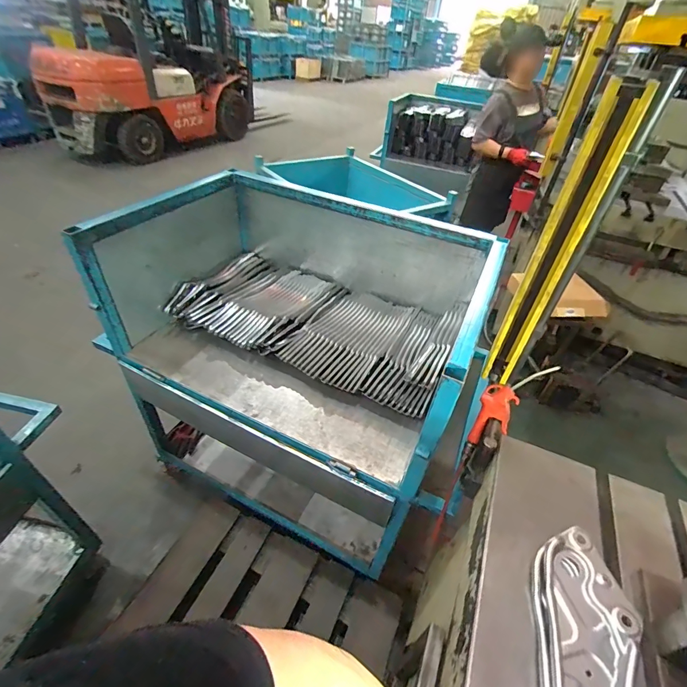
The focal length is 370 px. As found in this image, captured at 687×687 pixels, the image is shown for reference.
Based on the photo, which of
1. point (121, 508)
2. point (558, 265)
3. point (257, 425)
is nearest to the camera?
point (558, 265)

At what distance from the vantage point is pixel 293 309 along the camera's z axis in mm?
1260

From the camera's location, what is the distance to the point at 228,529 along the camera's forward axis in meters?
1.42

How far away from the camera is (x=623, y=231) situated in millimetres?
2082

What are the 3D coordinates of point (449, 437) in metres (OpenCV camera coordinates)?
(0.301, 0.265, 1.041)

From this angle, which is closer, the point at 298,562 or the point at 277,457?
the point at 298,562

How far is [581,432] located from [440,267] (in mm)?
1635

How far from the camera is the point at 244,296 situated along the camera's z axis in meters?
1.32

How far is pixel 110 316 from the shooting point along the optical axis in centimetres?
109.4

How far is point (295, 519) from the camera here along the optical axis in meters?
1.41

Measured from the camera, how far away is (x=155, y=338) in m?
1.24

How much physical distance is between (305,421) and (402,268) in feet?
2.24

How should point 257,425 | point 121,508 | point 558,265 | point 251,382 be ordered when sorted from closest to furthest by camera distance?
point 558,265 → point 257,425 → point 251,382 → point 121,508

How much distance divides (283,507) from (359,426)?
0.64m

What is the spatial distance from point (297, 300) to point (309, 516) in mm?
824

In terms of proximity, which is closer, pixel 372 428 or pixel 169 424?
pixel 372 428

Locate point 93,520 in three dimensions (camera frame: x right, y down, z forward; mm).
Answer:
(-1032, 732, 1517)

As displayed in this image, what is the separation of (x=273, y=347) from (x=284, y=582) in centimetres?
84.8

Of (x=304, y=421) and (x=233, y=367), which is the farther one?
(x=233, y=367)

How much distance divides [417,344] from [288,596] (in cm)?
98.4

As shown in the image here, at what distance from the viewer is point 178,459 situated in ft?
5.25

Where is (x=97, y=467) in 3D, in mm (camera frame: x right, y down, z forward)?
(-1113, 560, 1666)

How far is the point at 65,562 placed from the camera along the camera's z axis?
1.24 metres
